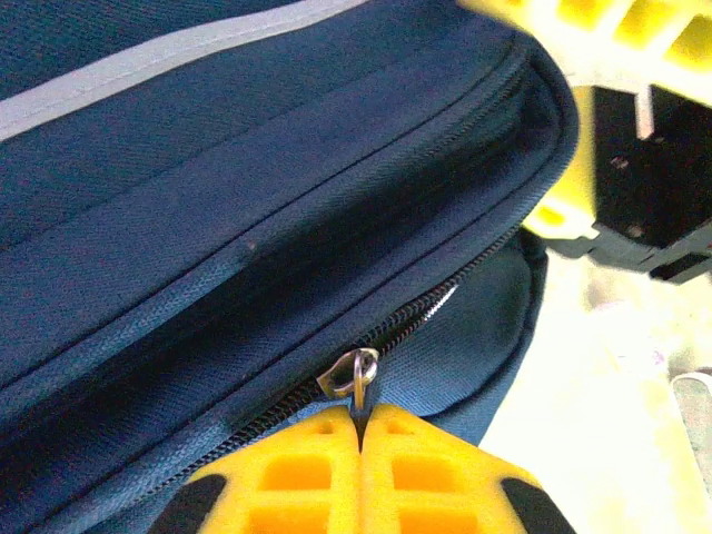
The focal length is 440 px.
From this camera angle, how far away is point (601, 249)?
14.1cm

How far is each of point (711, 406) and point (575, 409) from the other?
110 mm

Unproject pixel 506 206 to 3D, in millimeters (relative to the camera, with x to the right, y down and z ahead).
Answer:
(37, -15, 107)

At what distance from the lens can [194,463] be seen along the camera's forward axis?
3.26 inches

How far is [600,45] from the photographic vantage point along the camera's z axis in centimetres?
9.0

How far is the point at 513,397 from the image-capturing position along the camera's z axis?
26.8cm

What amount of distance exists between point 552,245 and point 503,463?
0.341 feet

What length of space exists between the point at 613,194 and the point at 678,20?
6.8 centimetres

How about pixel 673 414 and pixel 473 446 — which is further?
pixel 673 414

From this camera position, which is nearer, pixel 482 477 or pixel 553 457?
pixel 482 477

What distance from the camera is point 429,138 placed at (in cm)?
9.8

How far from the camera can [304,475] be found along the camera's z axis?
7.2cm

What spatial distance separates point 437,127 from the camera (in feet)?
0.324

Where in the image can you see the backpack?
(223, 201)

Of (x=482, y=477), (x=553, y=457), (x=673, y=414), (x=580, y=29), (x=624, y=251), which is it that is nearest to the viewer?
(x=482, y=477)

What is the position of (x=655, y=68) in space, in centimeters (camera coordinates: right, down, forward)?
(6.1, -4.0, 8.8)

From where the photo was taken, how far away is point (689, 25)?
0.084m
